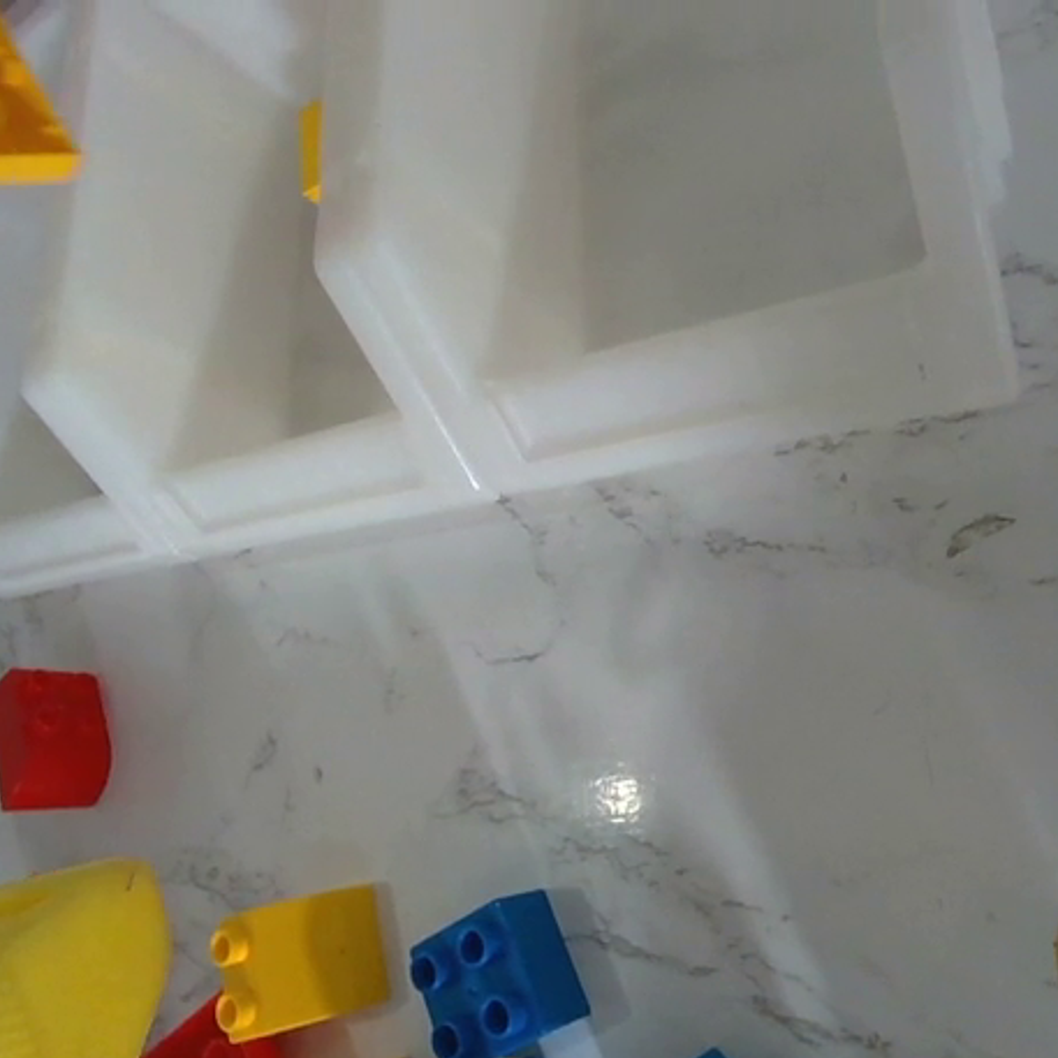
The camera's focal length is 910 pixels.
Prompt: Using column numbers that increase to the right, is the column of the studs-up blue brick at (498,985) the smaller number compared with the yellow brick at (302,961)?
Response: No

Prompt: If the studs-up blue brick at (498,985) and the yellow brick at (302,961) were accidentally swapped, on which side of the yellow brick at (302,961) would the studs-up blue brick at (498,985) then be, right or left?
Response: Left

